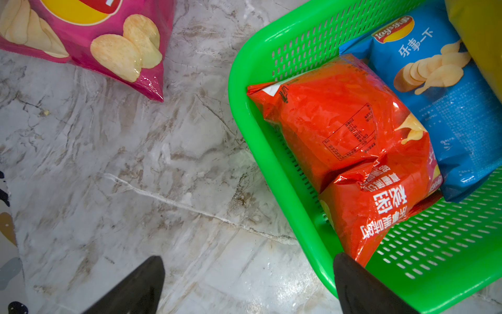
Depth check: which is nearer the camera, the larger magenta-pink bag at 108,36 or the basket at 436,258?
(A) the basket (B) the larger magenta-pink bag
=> (A)
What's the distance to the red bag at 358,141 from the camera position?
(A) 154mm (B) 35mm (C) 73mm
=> (A)
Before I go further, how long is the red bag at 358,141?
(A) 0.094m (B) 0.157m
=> (B)
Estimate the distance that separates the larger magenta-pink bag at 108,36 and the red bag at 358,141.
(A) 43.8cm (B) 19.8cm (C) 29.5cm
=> (C)
